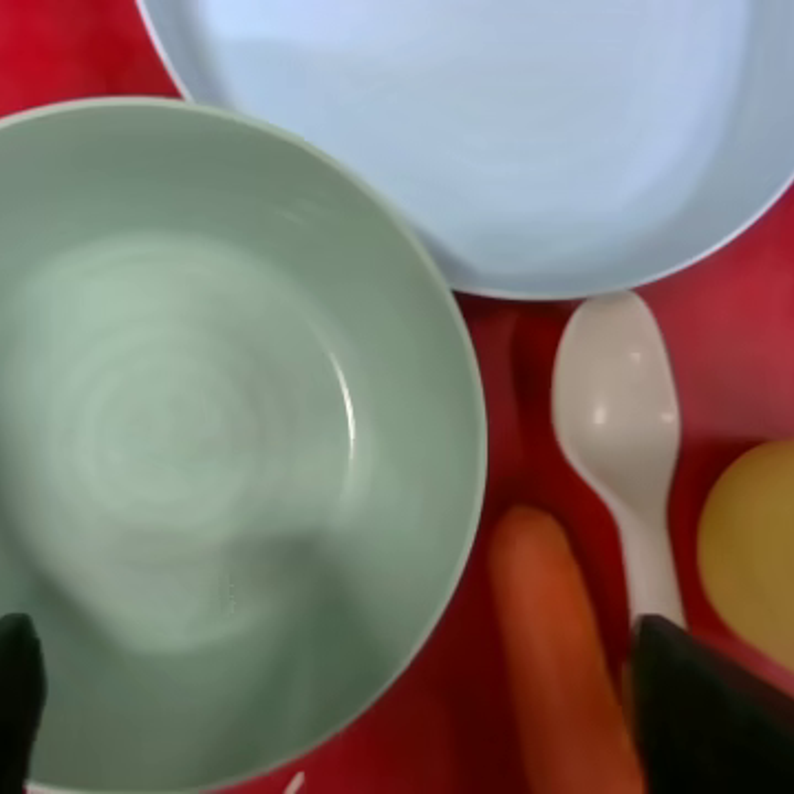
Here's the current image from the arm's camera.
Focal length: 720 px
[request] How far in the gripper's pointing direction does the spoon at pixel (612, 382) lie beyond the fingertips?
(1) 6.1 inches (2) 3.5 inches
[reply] 2
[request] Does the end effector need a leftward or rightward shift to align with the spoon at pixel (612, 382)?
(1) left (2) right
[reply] 2
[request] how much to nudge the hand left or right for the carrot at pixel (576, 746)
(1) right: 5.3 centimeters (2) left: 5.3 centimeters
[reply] 1
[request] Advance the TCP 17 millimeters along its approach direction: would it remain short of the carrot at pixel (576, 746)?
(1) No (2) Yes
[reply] 2
